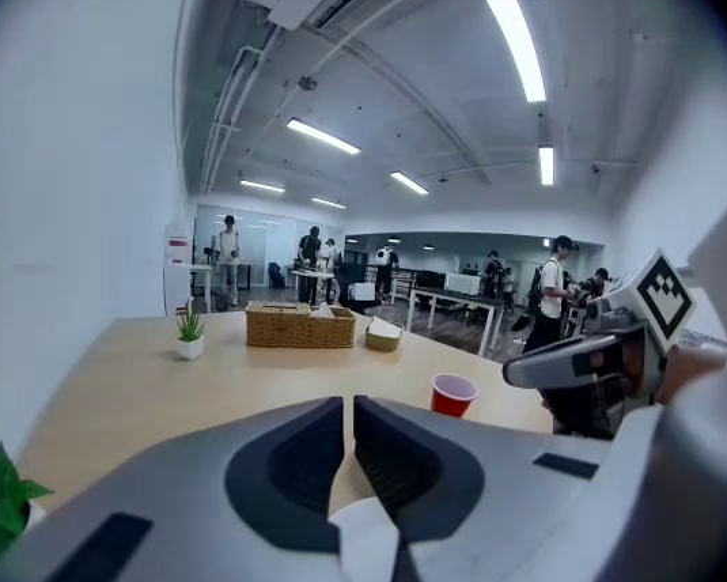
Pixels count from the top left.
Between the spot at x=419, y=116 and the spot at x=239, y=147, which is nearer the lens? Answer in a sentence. Checking the spot at x=239, y=147 against the spot at x=419, y=116, the one with less depth is the spot at x=419, y=116.
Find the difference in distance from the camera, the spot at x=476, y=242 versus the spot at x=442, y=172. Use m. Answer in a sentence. The extra depth of the spot at x=476, y=242 over the spot at x=442, y=172 is 0.7 meters.
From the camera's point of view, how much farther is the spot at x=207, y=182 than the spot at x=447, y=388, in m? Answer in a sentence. From the camera, the spot at x=207, y=182 is more distant than the spot at x=447, y=388 by 3.3 meters.
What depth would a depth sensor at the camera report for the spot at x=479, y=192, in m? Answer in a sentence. The distance from the camera to the spot at x=479, y=192 comes out to 4.2 meters.
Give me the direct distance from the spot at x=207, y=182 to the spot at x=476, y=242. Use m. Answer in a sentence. As the crow flies, the spot at x=207, y=182 to the spot at x=476, y=242 is 6.5 meters.
